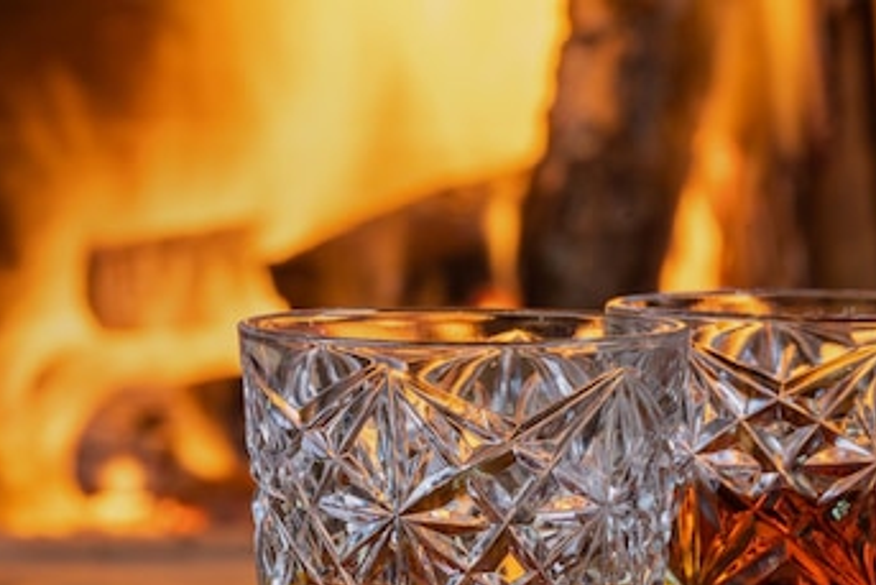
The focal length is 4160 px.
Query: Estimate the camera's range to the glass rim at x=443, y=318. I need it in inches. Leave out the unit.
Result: 27
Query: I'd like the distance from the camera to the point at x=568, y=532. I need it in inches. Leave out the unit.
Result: 25
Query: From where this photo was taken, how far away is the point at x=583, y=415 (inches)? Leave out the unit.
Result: 25
